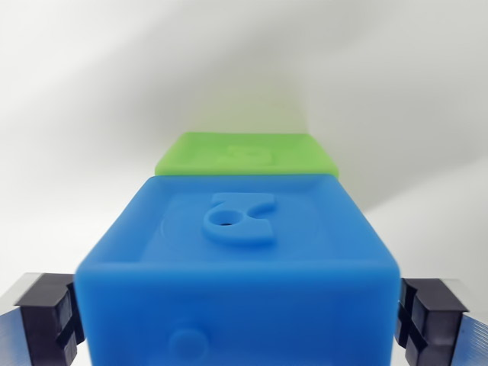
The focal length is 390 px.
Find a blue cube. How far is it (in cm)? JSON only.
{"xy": [231, 270], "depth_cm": 6.5}
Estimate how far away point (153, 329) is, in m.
0.068
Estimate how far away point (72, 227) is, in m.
0.175
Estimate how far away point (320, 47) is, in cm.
15.1
